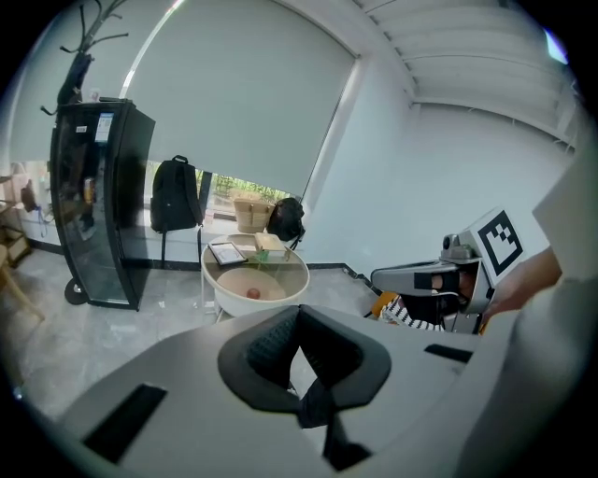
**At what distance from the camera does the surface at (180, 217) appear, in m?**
~0.825 m

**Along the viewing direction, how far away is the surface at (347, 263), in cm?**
~217.3 cm

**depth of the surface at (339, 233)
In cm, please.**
~174.6 cm

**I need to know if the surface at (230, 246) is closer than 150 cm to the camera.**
yes

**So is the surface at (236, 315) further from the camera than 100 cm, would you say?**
no

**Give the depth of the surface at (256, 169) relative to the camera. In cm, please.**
~114.7 cm

